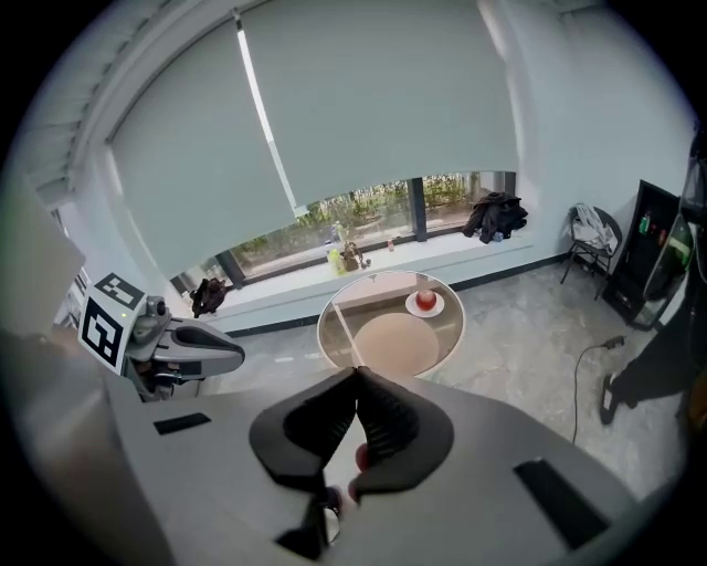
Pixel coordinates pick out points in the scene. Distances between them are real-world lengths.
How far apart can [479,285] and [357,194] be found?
1340mm

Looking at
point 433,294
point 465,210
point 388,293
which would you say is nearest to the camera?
point 433,294

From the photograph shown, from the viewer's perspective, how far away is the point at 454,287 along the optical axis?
131.7 cm

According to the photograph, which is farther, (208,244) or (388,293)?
(208,244)

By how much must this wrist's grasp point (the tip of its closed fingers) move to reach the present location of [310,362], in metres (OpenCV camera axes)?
(-0.331, 0.535, 1.061)

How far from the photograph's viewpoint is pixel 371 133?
84.5 centimetres

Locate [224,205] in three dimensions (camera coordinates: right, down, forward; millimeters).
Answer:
(-1003, -604, 1014)

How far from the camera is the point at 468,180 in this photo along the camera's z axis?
1161 mm

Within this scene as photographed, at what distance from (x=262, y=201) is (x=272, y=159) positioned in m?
0.303

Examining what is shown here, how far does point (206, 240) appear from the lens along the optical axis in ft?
3.756

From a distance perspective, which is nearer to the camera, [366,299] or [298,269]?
[366,299]

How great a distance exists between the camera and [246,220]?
1107 mm

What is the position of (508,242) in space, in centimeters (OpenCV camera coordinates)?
(126.9, -34.3, 108.0)

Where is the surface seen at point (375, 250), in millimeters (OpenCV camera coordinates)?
(164, -287, 1406)

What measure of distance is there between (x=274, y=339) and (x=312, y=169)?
1.429 meters

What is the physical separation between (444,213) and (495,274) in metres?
0.730

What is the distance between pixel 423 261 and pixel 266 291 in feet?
4.168

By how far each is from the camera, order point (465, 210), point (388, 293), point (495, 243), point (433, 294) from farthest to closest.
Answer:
1. point (465, 210)
2. point (495, 243)
3. point (388, 293)
4. point (433, 294)

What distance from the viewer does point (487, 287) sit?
1.276 meters

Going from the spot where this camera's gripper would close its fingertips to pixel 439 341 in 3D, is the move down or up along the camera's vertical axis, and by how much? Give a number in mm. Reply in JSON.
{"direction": "down", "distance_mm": 148}

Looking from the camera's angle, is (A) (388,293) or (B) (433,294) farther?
(A) (388,293)

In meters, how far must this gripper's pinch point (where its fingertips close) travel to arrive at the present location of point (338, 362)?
0.539

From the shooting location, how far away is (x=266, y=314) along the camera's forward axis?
1.360 meters

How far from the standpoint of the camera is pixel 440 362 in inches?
18.41

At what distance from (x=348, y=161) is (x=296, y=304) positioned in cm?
112.2

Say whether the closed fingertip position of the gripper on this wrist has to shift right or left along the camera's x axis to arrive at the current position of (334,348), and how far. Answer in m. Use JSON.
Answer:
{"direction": "left", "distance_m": 0.081}

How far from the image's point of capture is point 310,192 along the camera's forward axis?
104.8 centimetres
